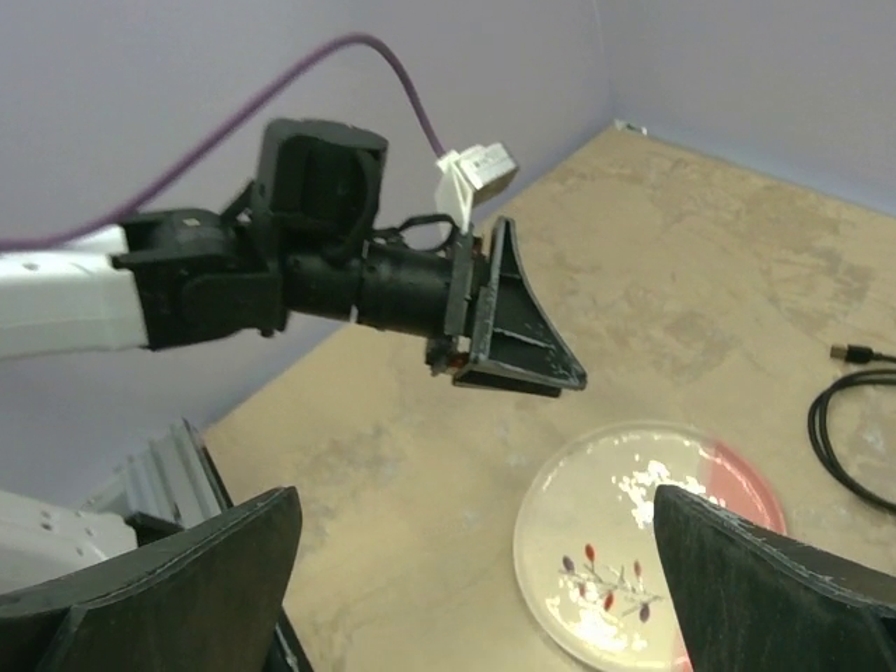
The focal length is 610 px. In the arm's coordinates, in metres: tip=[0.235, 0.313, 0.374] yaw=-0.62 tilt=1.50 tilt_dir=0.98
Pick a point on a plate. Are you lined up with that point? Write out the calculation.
Plate: at (587, 559)
Going straight down, the gripper lands: below the picture
Error right in the picture ≈ -0.020 m
Error up in the picture ≈ 0.140 m
Picture right, in the arm's axes = (cos(yaw), sin(yaw)) = (cos(-0.62), sin(-0.62)) = (0.814, -0.581)
Picture up, in the arm's axes = (-sin(yaw), cos(yaw)) = (0.581, 0.814)
Move = error right * picture right + error up * picture up = -0.020 * (0.814, -0.581) + 0.140 * (0.581, 0.814) = (0.065, 0.126) m
Goal = tip + move = (0.235, 0.313) + (0.065, 0.126) = (0.300, 0.439) m
Distance to move = sqrt(0.065^2 + 0.126^2) = 0.142 m
Lined up (within 0.02 m)? 0.142 >= 0.02, so no
